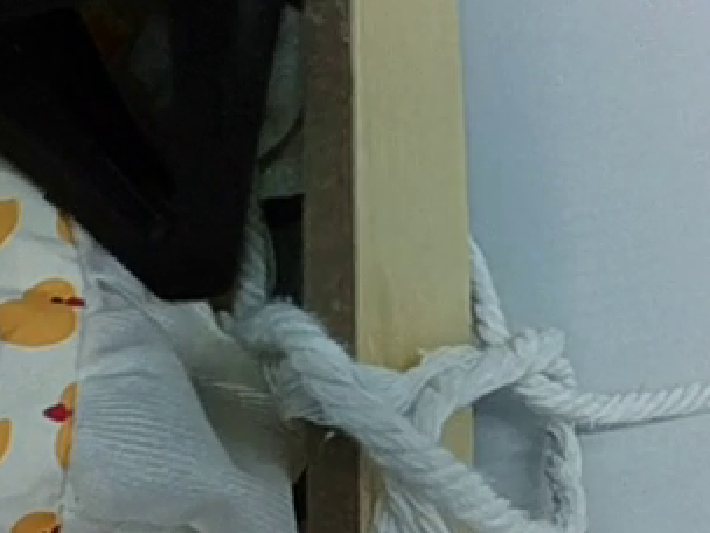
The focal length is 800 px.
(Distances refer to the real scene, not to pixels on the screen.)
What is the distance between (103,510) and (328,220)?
6.0cm

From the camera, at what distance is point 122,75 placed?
0.135 m

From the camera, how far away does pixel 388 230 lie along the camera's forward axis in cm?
13.3

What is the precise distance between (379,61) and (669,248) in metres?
0.098

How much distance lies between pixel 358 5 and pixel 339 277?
0.046m

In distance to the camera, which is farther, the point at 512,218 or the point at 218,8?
the point at 512,218

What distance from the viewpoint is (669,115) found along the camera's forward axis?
7.59 inches

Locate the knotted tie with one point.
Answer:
(423, 421)

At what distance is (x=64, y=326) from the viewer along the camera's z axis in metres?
0.124

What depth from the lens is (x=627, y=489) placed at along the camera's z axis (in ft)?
0.618

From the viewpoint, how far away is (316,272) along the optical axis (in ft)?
0.410

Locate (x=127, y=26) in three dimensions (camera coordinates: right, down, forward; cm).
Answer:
(-4.1, -4.3, 13.4)

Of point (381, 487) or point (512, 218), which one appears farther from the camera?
point (512, 218)

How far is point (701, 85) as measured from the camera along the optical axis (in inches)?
7.45

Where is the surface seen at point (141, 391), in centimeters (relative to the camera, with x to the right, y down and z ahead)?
(-3.4, 2.0, 12.4)

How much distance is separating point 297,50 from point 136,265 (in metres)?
0.045

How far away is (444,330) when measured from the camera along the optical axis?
0.150 meters
